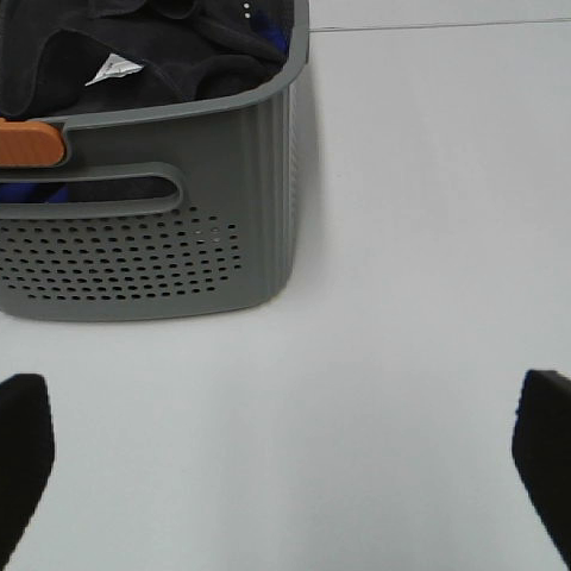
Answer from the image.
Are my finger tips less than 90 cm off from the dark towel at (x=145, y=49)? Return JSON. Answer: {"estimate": true}
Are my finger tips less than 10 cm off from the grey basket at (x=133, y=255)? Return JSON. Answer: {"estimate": false}
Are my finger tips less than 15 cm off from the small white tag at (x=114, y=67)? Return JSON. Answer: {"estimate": false}
